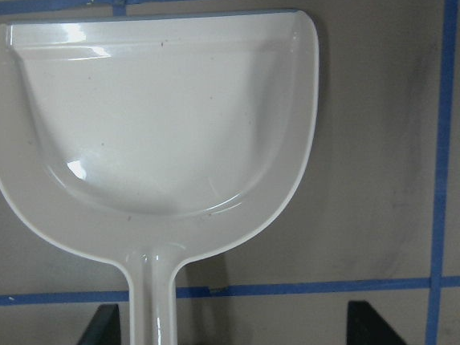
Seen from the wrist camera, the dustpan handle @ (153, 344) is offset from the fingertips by 0.047m to the left.
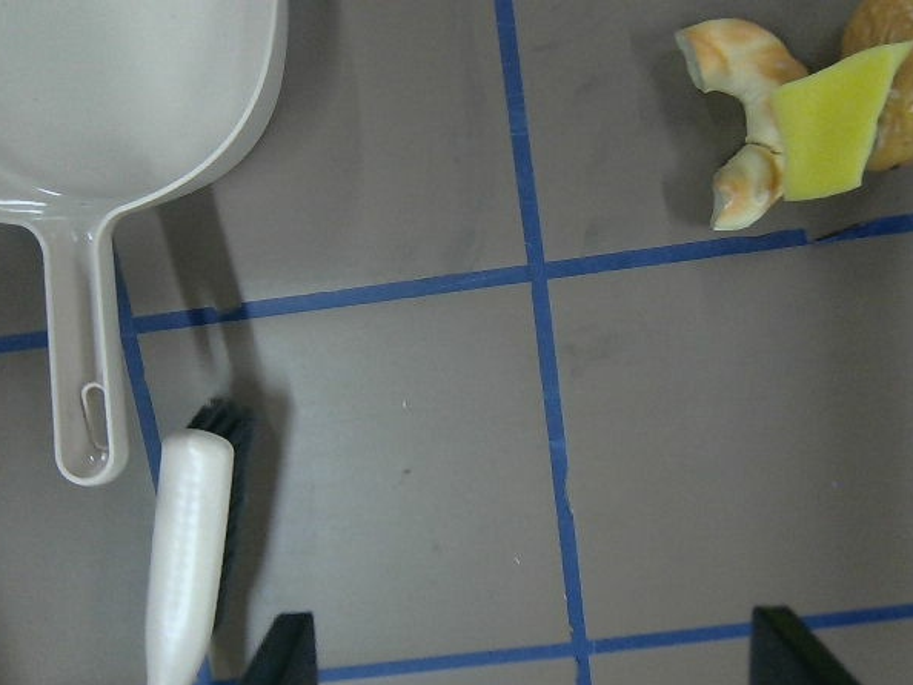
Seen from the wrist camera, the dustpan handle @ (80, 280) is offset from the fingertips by 0.209m to the left.
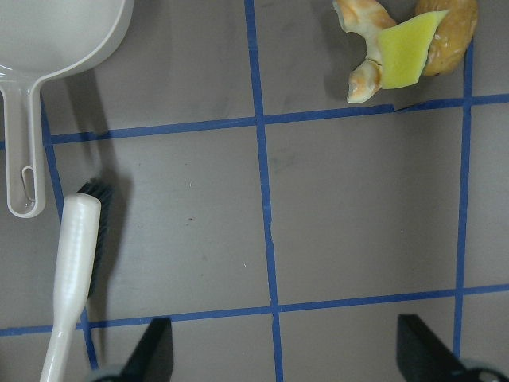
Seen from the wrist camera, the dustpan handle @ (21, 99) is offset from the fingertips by 0.237m to the left.
